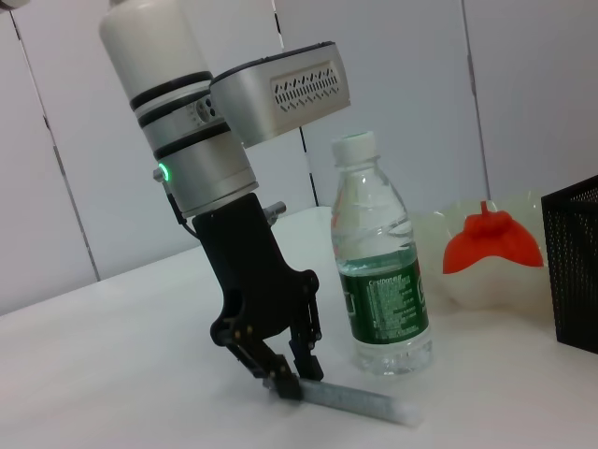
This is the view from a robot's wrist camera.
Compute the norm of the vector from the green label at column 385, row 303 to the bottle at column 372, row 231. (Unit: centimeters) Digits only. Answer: 5.4
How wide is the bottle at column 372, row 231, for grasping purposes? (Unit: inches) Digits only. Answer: 2.3
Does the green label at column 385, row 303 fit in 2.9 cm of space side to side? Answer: Nope.
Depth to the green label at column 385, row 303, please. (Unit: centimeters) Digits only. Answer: 40.9
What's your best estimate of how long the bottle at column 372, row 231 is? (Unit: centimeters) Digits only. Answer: 18.1
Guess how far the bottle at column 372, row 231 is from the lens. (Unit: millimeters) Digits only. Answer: 400
